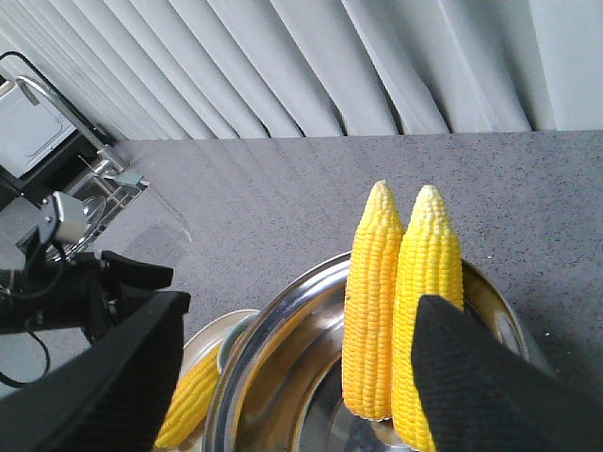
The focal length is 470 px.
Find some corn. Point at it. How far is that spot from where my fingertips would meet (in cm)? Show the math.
Where the fingertips would meet: pixel (303, 328), depth: about 12.0 cm
Corn: pixel (373, 261), depth: about 34.3 cm
Forward = object depth - fingertip depth = 34.3 - 12.0 = 22.3 cm
Right of the fingertips: about 5.2 cm
Down from the fingertips: about 0.6 cm
Distance = sqrt(forward^2 + right^2 + down^2) = sqrt(22.3^2 + 5.2^2 + 0.6^2) = 22.9 cm
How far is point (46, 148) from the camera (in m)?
1.881
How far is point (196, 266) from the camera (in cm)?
81.8
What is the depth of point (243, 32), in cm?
79.8
